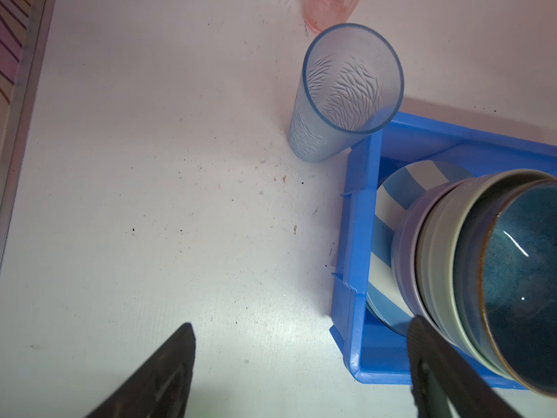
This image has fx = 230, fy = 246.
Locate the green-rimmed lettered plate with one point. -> not in the image
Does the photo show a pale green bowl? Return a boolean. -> true
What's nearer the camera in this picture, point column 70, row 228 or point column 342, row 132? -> point column 342, row 132
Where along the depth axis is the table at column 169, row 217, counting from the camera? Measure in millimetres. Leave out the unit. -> 295
